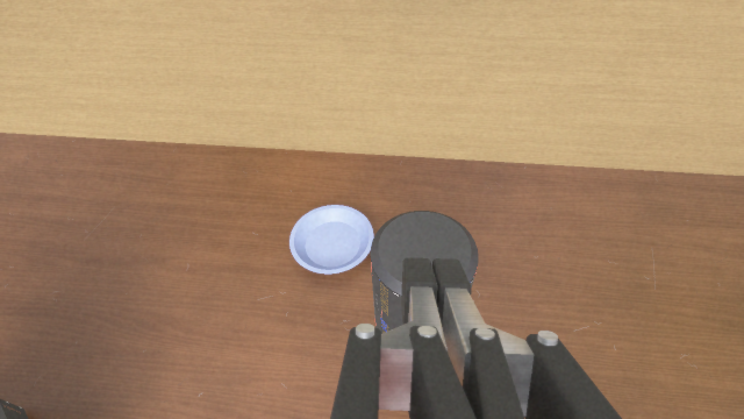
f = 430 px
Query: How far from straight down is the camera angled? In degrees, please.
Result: ~39°
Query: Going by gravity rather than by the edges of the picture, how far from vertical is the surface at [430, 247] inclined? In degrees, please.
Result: ~90°
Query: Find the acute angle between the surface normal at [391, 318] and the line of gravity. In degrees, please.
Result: ~90°
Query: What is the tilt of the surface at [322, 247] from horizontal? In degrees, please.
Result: ~0°
